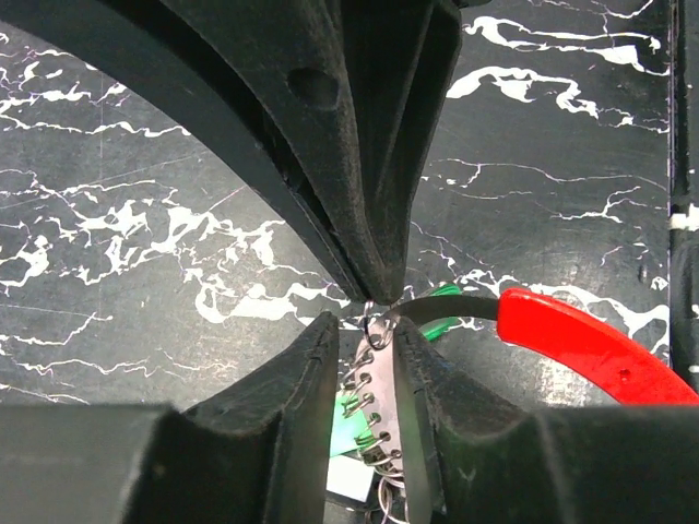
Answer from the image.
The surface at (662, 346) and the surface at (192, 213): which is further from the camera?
surface at (192, 213)
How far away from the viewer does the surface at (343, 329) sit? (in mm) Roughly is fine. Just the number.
217
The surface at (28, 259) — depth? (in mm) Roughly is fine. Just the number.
264
